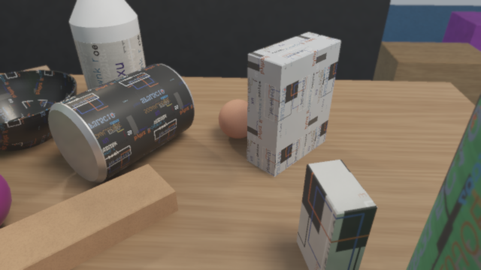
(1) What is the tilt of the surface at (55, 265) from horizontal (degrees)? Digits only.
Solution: 90
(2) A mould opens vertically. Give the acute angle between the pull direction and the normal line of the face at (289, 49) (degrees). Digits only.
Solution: 0
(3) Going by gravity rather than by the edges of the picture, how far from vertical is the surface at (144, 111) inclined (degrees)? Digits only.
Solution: 32
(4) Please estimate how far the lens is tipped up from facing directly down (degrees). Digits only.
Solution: 57
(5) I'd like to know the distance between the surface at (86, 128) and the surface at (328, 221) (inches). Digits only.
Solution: 7.3
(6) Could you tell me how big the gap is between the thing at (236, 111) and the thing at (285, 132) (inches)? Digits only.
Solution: 0.7
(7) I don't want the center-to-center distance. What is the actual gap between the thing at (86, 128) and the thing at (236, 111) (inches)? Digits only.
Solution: 1.0
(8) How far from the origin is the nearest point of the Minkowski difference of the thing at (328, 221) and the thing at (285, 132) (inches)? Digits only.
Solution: 2.8
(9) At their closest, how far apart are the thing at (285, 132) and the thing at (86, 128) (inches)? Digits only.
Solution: 2.4
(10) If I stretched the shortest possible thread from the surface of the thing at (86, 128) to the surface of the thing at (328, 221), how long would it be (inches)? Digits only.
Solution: 5.7
